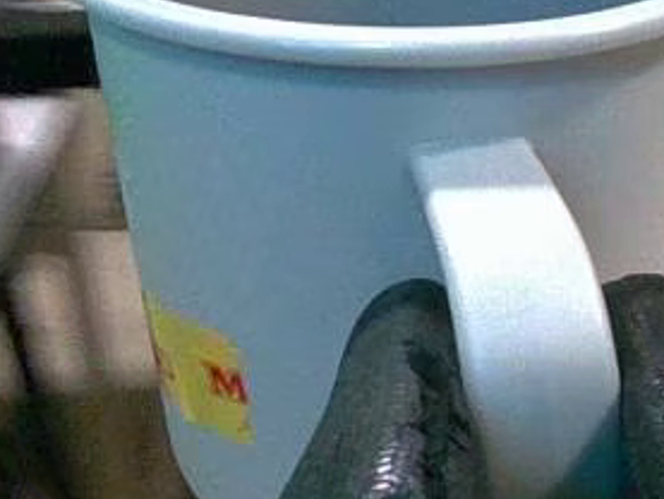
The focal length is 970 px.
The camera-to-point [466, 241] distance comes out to 76 millimetres.
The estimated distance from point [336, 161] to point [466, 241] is 23 millimetres.
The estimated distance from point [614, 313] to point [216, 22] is 46 millimetres.
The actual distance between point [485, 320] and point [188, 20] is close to 43 millimetres.
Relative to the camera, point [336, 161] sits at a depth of 96 millimetres.
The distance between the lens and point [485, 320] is 71 millimetres.
